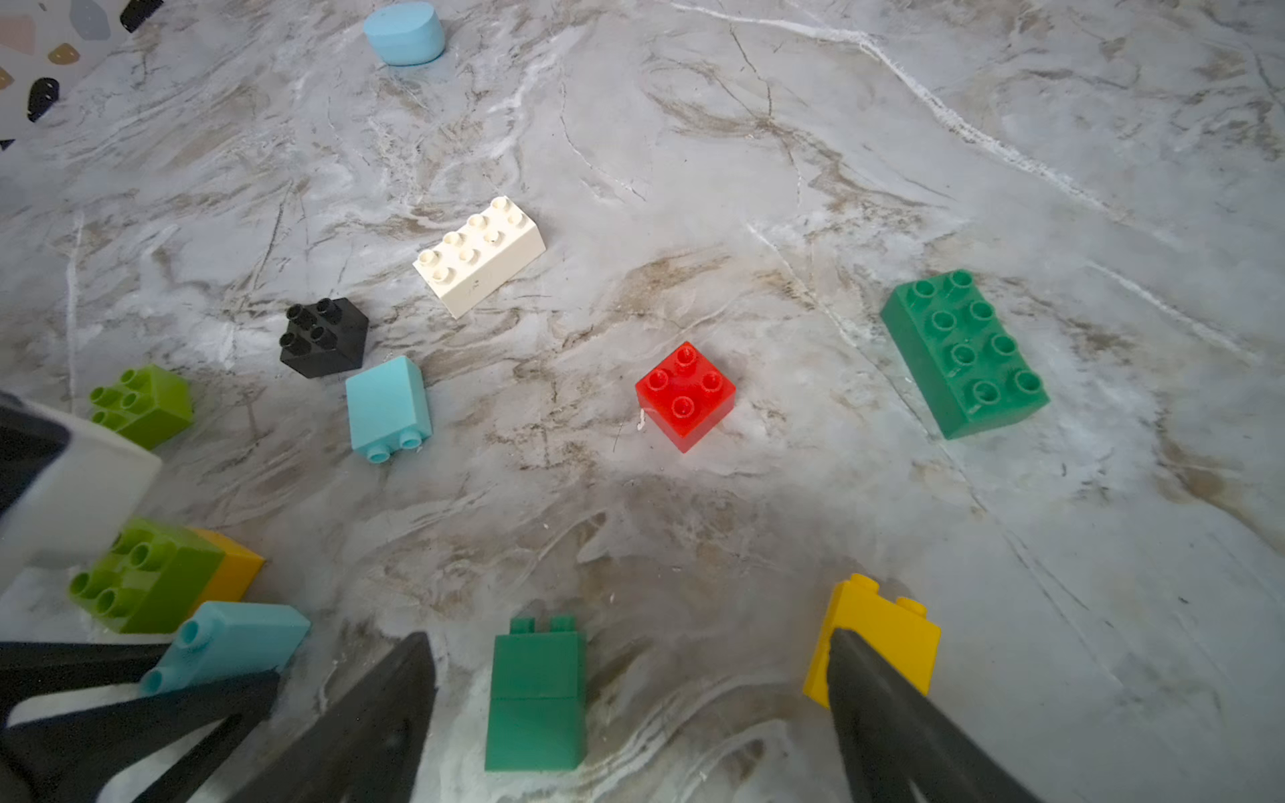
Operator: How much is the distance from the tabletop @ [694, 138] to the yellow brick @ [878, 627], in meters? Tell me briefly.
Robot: Straight-line distance, the tabletop to the yellow brick @ [878, 627]: 0.265 metres.
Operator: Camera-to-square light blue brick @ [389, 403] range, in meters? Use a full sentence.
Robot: The camera sees the square light blue brick @ [389, 403] at a depth of 0.215 metres.
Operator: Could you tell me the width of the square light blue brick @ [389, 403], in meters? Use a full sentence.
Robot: In reality, the square light blue brick @ [389, 403] is 0.036 metres wide.
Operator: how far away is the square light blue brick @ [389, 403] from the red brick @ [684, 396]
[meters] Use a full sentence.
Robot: As the crow flies, the red brick @ [684, 396] to the square light blue brick @ [389, 403] is 0.140 metres.
